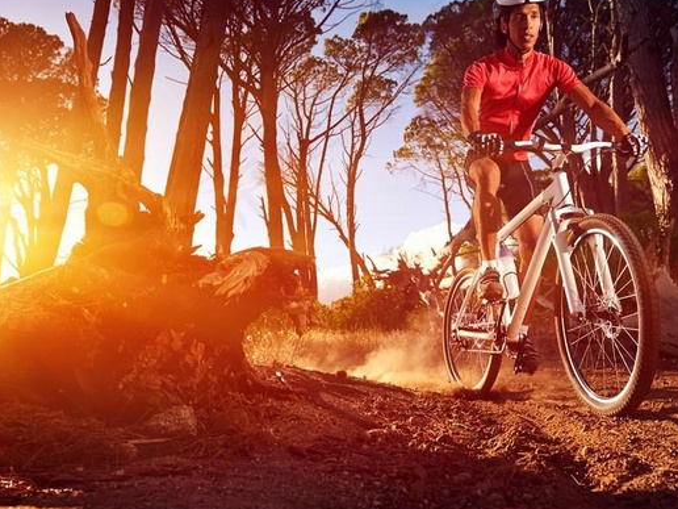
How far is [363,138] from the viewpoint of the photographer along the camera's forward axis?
2440 cm

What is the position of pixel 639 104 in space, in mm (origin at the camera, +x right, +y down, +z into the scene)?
(4915, -2450, 8938)

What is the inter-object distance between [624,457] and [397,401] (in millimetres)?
1902

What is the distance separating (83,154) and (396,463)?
2.88 m

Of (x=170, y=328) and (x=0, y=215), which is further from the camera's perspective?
(x=0, y=215)

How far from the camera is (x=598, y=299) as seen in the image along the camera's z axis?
3.33 meters

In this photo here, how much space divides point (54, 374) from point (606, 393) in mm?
3392

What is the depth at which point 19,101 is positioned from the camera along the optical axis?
60.7 feet

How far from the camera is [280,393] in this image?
3.78m

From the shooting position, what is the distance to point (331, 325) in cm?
1297

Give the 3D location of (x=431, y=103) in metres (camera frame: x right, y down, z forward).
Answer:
(4.03, -6.56, 23.94)

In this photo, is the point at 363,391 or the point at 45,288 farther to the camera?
the point at 363,391

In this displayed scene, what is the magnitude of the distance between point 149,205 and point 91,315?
931 mm

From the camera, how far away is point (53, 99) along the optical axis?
18.8 metres

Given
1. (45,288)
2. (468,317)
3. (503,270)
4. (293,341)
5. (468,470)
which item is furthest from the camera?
(293,341)

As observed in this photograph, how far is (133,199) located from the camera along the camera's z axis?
12.8ft

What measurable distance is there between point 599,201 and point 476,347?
11.8 metres

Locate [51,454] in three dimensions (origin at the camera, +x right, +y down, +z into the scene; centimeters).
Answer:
(-120, 84, 238)

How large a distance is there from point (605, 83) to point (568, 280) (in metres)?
16.1

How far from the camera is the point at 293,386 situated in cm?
421

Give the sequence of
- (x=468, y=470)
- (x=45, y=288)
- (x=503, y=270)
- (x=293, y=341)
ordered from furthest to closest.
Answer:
1. (x=293, y=341)
2. (x=503, y=270)
3. (x=45, y=288)
4. (x=468, y=470)

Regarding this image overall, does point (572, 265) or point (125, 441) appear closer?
point (125, 441)

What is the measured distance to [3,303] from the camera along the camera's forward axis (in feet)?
11.2
